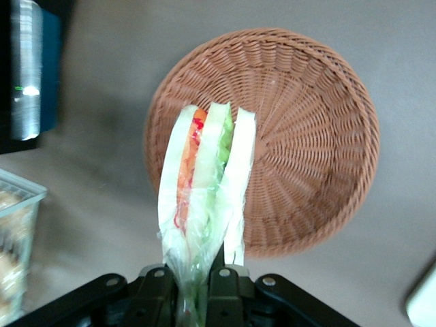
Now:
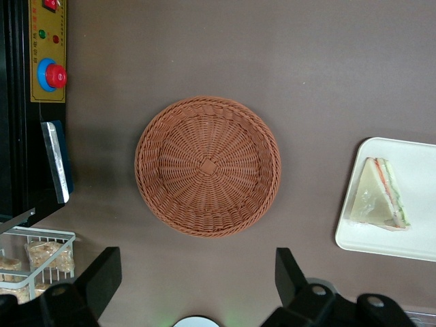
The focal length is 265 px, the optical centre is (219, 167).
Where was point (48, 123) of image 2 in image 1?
[26, 0]
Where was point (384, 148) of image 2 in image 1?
out of view
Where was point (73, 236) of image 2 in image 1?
[43, 192]
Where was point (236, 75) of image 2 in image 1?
[340, 18]
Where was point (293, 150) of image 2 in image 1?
[389, 158]
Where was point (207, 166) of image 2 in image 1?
hidden
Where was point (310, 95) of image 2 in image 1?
out of view
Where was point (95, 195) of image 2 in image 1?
[85, 146]
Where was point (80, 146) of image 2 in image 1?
[80, 70]
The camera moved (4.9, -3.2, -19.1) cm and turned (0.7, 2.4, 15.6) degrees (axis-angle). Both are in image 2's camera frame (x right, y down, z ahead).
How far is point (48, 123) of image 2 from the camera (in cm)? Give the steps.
In image 1: (26, 0)
Lens distortion: small
Without the rotation = (26, 0) rotated by (-0.7, -2.4, -15.6) degrees = (-29, 60)
Shift in x = -29 - 48 = -77 px
Pixels from centre = -29 - 219 = -248 px
Depth = (focal length * move right - pixels from centre * move ahead) / shift = (265 * 4.9 - (-248) * (-19.1)) / (-77) = (1298.5 - 4736.8) / (-77) = -3438.3 / (-77) = 44.7 cm
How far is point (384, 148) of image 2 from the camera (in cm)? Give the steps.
In image 1: out of view, so can't triangulate
Depth by eye ≈ 55.3 cm
